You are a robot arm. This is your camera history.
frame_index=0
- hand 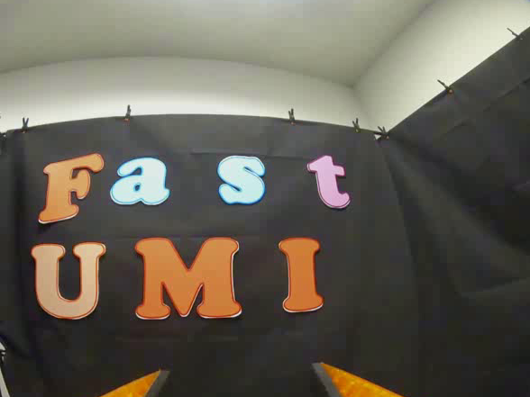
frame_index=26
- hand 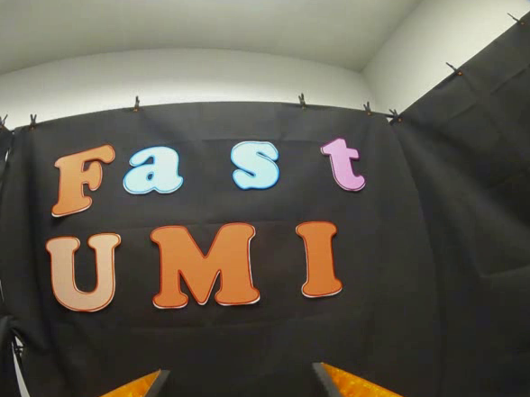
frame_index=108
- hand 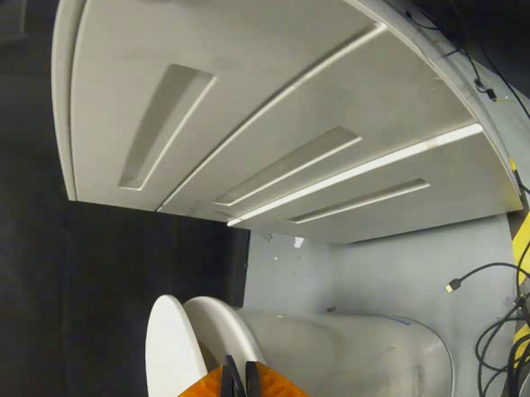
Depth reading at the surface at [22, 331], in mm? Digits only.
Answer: 580
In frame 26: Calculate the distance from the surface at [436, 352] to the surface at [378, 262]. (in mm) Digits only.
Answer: 581
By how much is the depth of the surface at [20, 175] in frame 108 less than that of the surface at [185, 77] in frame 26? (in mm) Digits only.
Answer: 1612
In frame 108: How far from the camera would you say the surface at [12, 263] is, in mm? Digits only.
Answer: 621
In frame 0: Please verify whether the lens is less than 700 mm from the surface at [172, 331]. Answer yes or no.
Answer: No.
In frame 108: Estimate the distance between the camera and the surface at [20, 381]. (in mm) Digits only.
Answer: 505
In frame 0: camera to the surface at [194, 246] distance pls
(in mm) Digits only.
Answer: 1088
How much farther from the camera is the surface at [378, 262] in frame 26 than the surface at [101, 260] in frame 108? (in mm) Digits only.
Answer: 385
